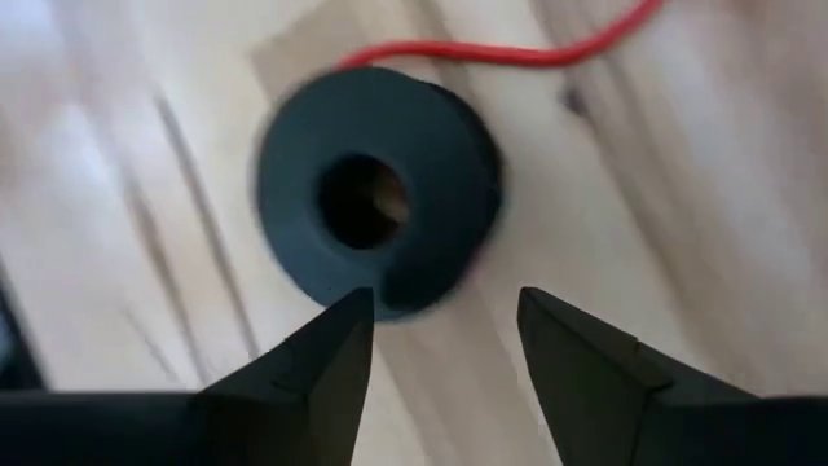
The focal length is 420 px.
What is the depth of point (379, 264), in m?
0.114
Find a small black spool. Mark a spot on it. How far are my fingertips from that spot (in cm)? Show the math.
Where the fingertips would meet: pixel (453, 301), depth: about 10.9 cm
Small black spool: pixel (378, 183), depth: about 13.7 cm
Forward = object depth - fingertip depth = 13.7 - 10.9 = 2.8 cm
Right of the fingertips: about -2.2 cm
Down from the fingertips: about -3.4 cm
Distance = sqrt(forward^2 + right^2 + down^2) = sqrt(2.8^2 + (-2.2)^2 + (-3.4)^2) = 4.9 cm
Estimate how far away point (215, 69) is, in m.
0.164
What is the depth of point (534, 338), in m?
0.094
